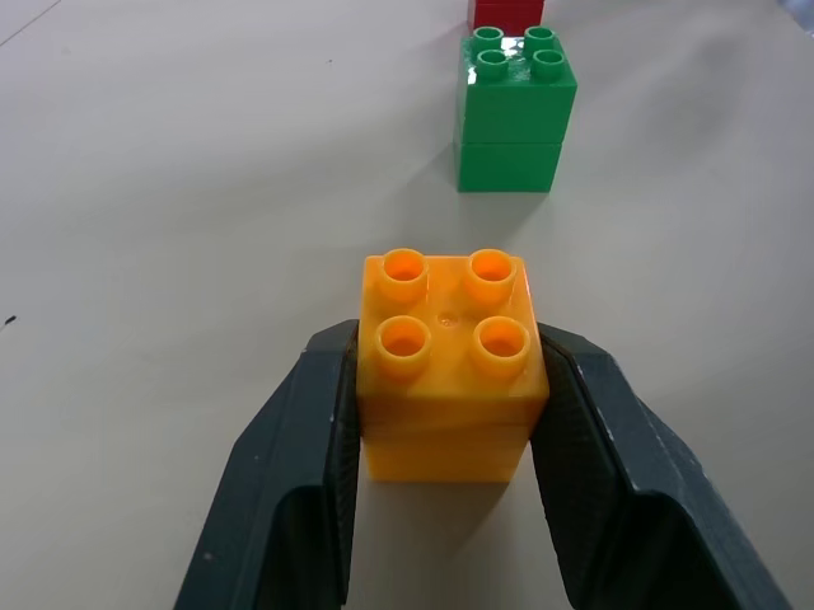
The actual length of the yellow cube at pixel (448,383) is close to four centimetres.
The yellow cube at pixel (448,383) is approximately three centimetres in width.
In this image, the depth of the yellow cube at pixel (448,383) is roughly eight centimetres.
